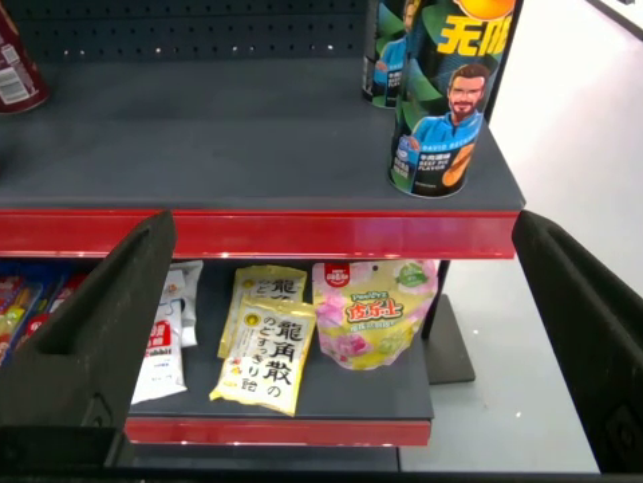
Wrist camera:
Question: Camera-wise, the spot at (267, 117) or the spot at (91, 171), which is closer? Use a full sentence.
Answer: Between the spot at (267, 117) and the spot at (91, 171), the one more in the foreground is the spot at (91, 171).

Question: By how much does the camera's distance to the spot at (295, 270) exceed its distance to the spot at (402, 47), in mm? No need to be exact. Use a full sentence.
Answer: Relative to the camera, the spot at (295, 270) is deeper than the spot at (402, 47) by 410mm.

Question: Is the distance from the camera to the spot at (642, 137) greater than the distance to the spot at (512, 412)? Write 1 for yes and 0 for no.
Answer: 1

Question: camera to the spot at (339, 424) distance pls
Measure in mm. No need to be exact. Use a full sentence.
Answer: Looking through the camera, the spot at (339, 424) is about 687mm away.

Question: dist the spot at (91, 171) to the spot at (339, 424), in mm? No need to be exact. Use a full sentence.
Answer: The segment joining the spot at (91, 171) and the spot at (339, 424) has a length of 521mm.

Question: Roughly how far is the spot at (267, 117) from the spot at (642, 137) in the actual scene, in mm? No need to be exact. Use a full sentence.
Answer: Measured in 3D, the distance from the spot at (267, 117) to the spot at (642, 137) is 2372mm.

